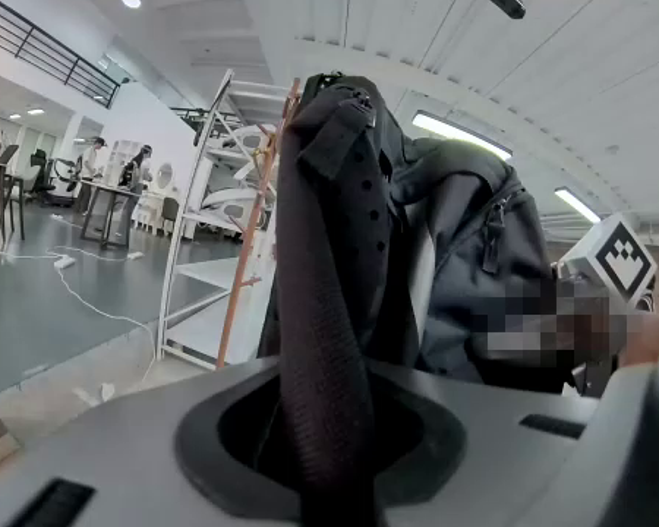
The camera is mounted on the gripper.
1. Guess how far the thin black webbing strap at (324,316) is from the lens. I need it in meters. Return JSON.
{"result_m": 0.08}
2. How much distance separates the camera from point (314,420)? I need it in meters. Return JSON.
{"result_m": 0.07}
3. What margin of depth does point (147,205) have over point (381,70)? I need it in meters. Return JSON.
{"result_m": 2.02}
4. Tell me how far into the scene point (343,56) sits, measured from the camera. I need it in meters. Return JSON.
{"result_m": 1.65}
